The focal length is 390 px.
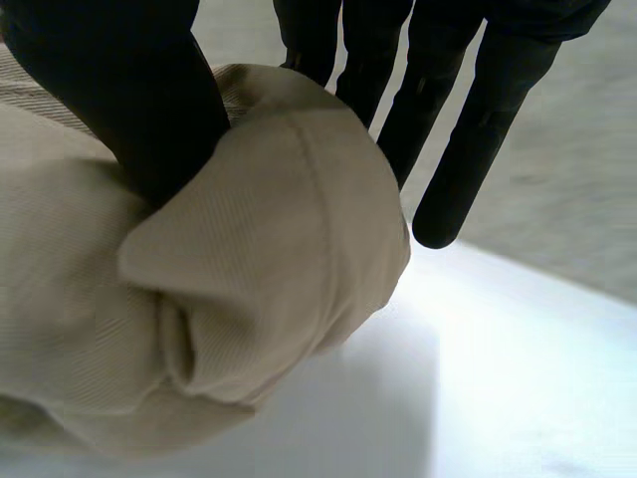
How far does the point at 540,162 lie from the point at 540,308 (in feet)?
0.681

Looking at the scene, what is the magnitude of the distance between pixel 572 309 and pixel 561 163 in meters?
0.189

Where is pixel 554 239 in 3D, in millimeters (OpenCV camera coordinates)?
(318, 5, 516)

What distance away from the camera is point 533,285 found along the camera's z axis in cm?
45.5

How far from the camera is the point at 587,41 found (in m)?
0.453

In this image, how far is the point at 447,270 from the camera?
41.3 centimetres

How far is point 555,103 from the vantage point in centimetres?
47.8

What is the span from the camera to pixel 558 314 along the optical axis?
38.7 centimetres

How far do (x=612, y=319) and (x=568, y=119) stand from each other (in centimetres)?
24.0

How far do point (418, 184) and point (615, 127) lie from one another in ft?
0.784

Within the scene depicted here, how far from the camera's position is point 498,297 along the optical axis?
1.252 feet

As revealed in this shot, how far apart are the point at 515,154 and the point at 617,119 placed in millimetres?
115

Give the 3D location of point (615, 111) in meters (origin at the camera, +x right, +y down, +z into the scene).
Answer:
(0.357, -0.148, 0.462)

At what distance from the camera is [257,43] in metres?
0.574

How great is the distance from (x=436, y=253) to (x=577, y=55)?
0.949 feet

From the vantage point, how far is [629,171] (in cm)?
47.2

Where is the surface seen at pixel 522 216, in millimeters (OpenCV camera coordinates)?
(277, -26, 521)

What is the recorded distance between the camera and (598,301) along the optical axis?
0.477m
